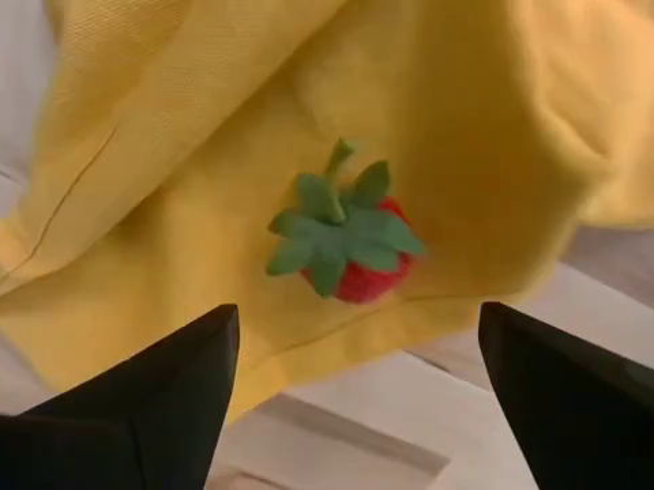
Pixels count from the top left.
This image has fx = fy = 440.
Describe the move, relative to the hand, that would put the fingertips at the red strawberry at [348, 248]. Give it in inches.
0.2 inches to the left, 0.6 inches up, 0.4 inches forward

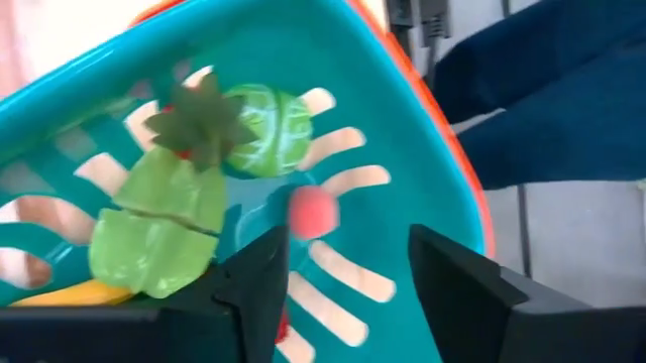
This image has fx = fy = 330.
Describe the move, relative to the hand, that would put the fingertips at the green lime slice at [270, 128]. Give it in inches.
1.4 inches to the left, 1.1 inches up, 2.2 inches forward

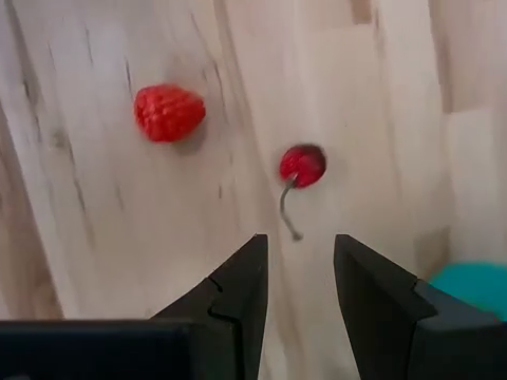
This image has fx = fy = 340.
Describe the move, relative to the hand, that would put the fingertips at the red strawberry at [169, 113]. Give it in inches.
2.0 inches to the left, 1.6 inches up, 1.3 inches forward

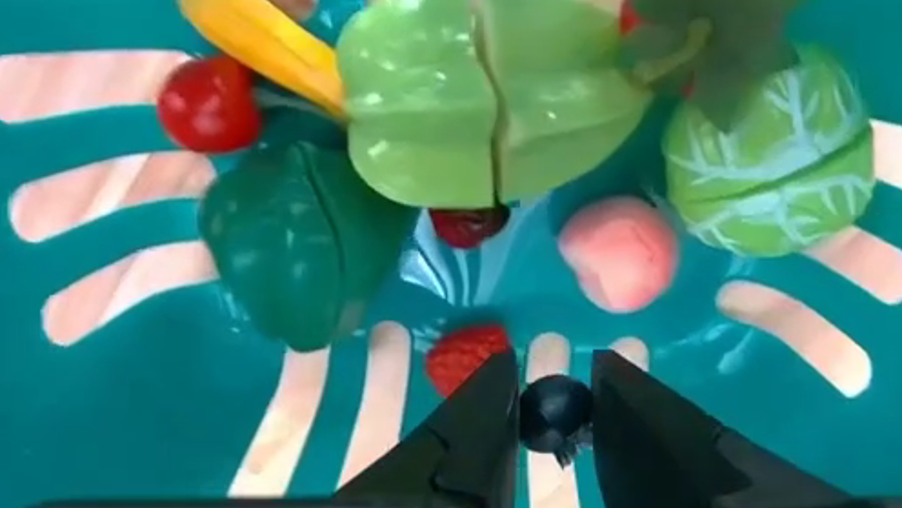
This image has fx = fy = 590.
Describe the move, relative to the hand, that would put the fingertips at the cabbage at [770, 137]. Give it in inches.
1.9 inches to the right, 1.6 inches up, 1.5 inches forward

